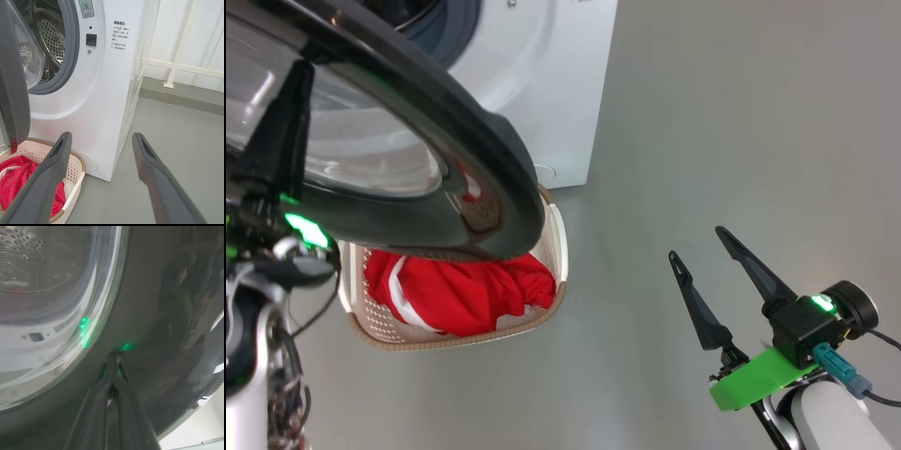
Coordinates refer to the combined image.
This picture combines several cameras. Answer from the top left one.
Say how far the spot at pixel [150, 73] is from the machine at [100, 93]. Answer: The 3D distance between the spot at pixel [150, 73] and the machine at [100, 93] comes to 0.922 m.
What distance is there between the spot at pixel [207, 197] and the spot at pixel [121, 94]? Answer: The segment joining the spot at pixel [207, 197] and the spot at pixel [121, 94] has a length of 0.494 m.
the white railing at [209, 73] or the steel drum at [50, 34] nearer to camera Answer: Comparing the white railing at [209, 73] and the steel drum at [50, 34], the smaller distance from the camera belongs to the steel drum.
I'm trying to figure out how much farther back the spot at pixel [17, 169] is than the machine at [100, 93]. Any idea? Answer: Measured from the camera, the spot at pixel [17, 169] sits behind the machine at [100, 93] by 0.082 m.
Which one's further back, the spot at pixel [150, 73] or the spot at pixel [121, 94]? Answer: Between the spot at pixel [150, 73] and the spot at pixel [121, 94], the object deeper in the scene is the spot at pixel [150, 73].
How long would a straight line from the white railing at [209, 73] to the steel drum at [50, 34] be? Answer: The distance separating the white railing at [209, 73] and the steel drum at [50, 34] is roughly 0.966 m.
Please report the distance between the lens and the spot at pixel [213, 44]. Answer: The spot at pixel [213, 44] appears at a camera distance of 1.040 m.
